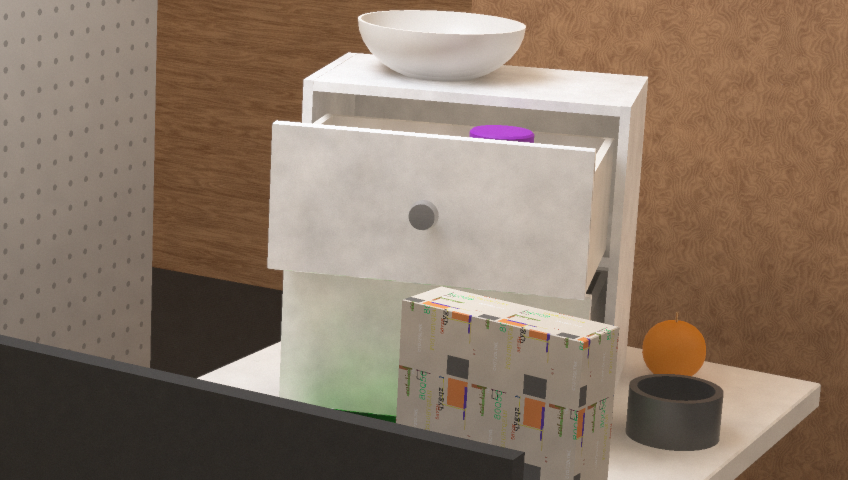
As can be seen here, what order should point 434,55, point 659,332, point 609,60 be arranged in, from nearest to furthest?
point 434,55
point 659,332
point 609,60

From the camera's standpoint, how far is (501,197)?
1819 mm

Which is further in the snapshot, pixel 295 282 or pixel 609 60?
pixel 609 60

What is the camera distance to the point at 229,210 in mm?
4903

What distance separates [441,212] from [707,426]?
0.342 meters

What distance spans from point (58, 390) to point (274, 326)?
2.983m

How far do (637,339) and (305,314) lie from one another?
2.229 ft

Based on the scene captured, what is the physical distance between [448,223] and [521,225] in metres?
0.067

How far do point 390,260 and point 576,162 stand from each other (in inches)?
7.70

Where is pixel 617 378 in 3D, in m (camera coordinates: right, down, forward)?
(0.202, 0.145, 2.114)

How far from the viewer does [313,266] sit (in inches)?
73.53

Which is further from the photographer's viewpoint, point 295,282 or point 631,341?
point 631,341

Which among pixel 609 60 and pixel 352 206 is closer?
pixel 352 206

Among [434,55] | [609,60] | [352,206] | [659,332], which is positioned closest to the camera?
[352,206]

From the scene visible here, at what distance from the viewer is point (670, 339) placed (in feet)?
6.944

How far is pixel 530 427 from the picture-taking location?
1.614 metres

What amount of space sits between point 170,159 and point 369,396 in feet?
10.073

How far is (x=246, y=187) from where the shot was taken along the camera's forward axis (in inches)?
191.72

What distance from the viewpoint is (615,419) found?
79.18 inches

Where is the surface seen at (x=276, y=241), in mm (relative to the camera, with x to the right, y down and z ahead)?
(-136, 1, 1869)

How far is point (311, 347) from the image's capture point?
195.1cm

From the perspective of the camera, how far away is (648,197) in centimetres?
246.4

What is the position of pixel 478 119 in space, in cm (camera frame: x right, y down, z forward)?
(5.9, -13.0, 218.3)
